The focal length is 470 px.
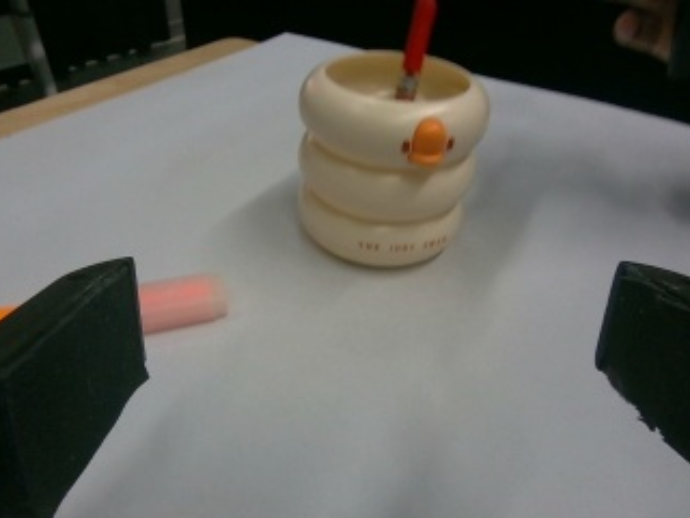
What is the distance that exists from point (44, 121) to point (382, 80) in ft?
1.15

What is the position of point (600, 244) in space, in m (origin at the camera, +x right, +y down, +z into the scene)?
(0.170, -0.009, 0.318)

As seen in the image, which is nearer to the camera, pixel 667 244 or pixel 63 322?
pixel 63 322

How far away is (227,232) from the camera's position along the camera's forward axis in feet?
0.97

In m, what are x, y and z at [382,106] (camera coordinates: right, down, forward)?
(0.017, -0.071, 0.220)

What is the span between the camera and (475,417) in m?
0.21

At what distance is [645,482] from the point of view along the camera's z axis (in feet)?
0.63

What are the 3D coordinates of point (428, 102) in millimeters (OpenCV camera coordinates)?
(39, -74, 223)

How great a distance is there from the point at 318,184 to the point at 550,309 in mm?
147

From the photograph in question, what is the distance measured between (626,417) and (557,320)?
2.32 inches

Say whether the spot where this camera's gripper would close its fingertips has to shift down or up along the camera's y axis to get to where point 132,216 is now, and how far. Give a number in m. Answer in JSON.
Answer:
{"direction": "up", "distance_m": 0.035}

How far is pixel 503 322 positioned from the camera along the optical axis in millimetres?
254

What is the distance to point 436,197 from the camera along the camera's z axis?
25.0 cm

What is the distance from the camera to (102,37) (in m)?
2.11

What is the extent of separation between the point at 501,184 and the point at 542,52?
0.71 metres

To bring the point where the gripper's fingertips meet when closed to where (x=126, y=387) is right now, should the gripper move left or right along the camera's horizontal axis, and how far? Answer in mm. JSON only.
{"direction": "left", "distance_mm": 43}

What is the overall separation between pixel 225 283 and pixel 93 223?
10.7 cm

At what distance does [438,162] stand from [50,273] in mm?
219

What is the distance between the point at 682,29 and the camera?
269mm

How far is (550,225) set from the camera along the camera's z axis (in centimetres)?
33.0

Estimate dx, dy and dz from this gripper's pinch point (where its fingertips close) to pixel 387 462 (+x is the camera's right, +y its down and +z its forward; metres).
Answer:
(0.012, 0.074, 0.075)

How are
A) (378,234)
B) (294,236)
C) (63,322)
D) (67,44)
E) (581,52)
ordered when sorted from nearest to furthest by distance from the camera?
(63,322) → (378,234) → (294,236) → (581,52) → (67,44)

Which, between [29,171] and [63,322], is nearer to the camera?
[63,322]

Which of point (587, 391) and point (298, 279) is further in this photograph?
point (298, 279)

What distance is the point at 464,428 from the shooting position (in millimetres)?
204

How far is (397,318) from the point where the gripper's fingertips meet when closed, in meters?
0.14

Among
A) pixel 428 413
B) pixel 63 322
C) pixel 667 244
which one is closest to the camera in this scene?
pixel 63 322
